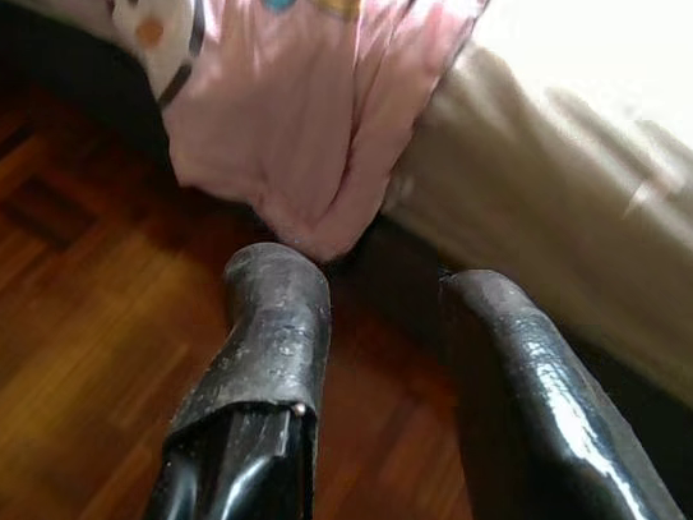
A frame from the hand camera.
how far away is point (629, 206) from the camera in this shot
Answer in cm. No need to be exact. Tell me briefly.
Answer: 41 cm, roughly.
which of point (278, 268) and point (647, 42) does the camera see from farther away
Answer in a sentence.
Answer: Point (647, 42) is deeper.
What distance separates point (466, 132) from the camera in cm? No need to be exact. Answer in a sentence.
Answer: I'd estimate 43 cm.
i need the depth for point (462, 22)
Answer in cm. No need to be exact. Answer in a sentence.
Answer: The depth is 43 cm.
